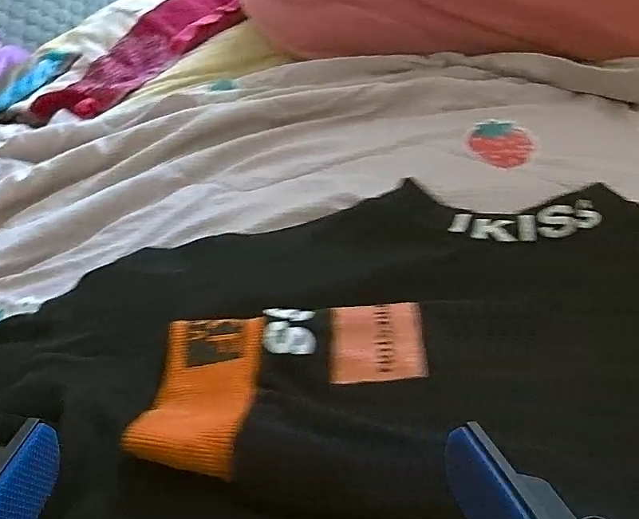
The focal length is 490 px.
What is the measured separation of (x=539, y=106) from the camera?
15.71 inches

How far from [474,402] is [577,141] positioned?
0.851 ft

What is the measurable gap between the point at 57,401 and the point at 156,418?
0.057 meters

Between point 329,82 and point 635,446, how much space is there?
17.97 inches

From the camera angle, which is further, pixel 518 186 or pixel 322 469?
pixel 518 186

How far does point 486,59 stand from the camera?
45.3 centimetres

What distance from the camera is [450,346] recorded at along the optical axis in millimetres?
221

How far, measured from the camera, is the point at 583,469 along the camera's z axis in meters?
0.155

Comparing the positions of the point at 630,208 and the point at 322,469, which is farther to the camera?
the point at 630,208

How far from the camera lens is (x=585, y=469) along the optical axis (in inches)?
6.08

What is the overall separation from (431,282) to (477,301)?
0.027 meters

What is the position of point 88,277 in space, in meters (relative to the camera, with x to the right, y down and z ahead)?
(-0.152, 0.011, 0.299)

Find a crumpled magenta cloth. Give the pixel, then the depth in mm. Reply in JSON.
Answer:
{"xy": [161, 46], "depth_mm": 767}

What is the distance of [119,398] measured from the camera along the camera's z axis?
0.213 metres

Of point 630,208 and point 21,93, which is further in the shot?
point 21,93

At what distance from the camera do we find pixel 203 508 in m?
0.171

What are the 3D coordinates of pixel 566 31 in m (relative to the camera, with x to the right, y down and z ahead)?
(0.241, -0.217, 0.387)

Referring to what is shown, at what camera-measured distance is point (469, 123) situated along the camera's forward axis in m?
0.398
